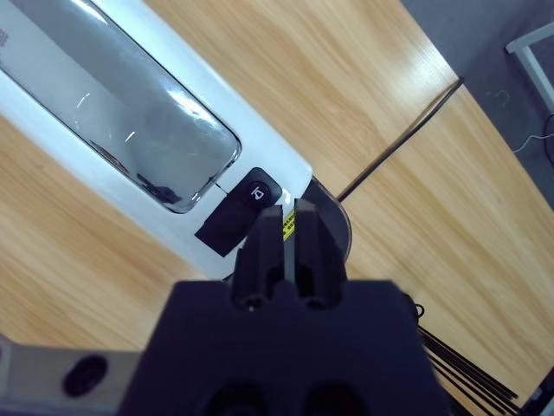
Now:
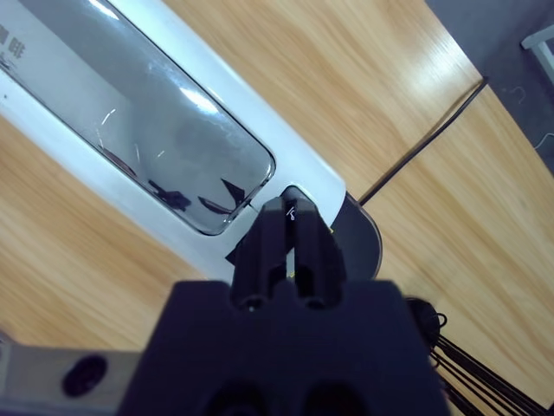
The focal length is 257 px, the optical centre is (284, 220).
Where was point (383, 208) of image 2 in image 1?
[362, 202]
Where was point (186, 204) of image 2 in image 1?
[156, 184]
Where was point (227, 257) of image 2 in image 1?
[196, 234]
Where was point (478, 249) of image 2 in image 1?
[455, 243]
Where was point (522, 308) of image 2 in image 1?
[499, 301]
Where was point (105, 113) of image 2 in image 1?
[81, 97]
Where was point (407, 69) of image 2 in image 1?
[385, 69]
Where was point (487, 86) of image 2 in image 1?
[463, 85]
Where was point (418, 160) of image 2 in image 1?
[396, 156]
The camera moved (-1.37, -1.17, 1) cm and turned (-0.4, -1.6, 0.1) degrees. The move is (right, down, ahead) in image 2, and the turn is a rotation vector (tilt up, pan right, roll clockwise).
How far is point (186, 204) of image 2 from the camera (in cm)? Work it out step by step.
In image 1: (156, 184)
Lens distortion: small
With the camera's turn undone = (156, 184) rotated by (0.4, 1.6, -0.1) degrees = (165, 183)
Shift in x = 165 − 186 = -21 px
Pixels from centre = 165 − 284 = -119 px
Depth = (focal length × move right − pixels from centre × move ahead) / shift = (257 × (-1.37) − (-119) × 1) / (-21) = (-352.09 − (-119)) / (-21) = -233.09 / (-21) = 11.1 cm
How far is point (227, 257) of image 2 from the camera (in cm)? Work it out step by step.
In image 1: (196, 234)
Lens distortion: small
With the camera's turn undone = (196, 234) rotated by (0.4, 1.6, -0.1) degrees = (204, 232)
Shift in y = 232 − 257 = -25 px
Pixels from centre = 232 − 220 = 12 px
Depth = (focal length × move down − pixels from centre × move ahead) / shift = (257 × (-1.17) − 12 × 1) / (-25) = (-300.69 − 12) / (-25) = -312.69 / (-25) = 12.5 cm
